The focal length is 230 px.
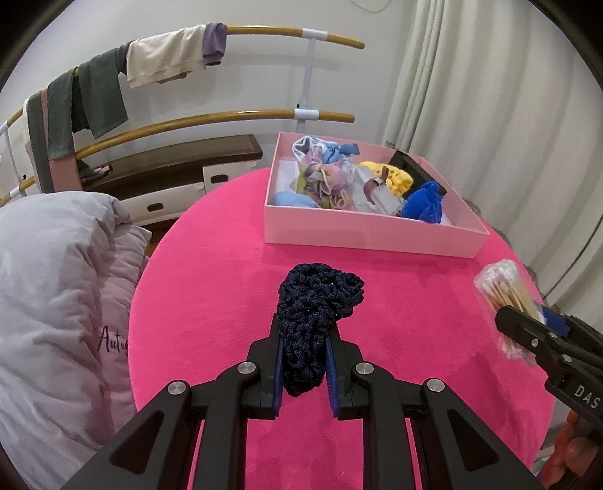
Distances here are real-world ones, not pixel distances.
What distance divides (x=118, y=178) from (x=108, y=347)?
106.1cm

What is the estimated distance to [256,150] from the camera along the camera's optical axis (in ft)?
3.734

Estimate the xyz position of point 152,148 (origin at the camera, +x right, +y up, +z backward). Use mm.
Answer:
(-942, 723, -1130)

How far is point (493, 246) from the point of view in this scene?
1.034 ft

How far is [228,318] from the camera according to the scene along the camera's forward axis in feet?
0.629

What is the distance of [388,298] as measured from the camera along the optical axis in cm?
22.2

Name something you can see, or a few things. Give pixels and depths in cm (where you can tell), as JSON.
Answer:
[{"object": "wooden rail rack", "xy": [263, 29]}, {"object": "low dark bench", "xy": [181, 158], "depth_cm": 103.2}, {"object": "pink round table", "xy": [211, 271], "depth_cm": 22.3}, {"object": "grey quilt", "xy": [56, 283]}, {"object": "pink box", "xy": [361, 230], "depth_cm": 24.1}]

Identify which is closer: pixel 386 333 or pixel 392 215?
pixel 386 333

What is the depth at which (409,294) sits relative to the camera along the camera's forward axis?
8.95 inches

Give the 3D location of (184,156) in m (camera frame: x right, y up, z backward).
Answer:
(-0.629, 0.570, -1.053)

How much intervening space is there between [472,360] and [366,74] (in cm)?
175.3

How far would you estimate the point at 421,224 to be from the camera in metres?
0.234

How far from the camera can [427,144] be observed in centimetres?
118.6

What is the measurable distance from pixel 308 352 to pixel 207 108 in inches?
59.64

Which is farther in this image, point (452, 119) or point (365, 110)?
point (365, 110)

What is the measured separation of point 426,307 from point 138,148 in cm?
164.1

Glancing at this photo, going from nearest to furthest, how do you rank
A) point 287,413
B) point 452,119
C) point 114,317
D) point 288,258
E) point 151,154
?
point 287,413
point 288,258
point 114,317
point 452,119
point 151,154

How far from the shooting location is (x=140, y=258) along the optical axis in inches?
19.94
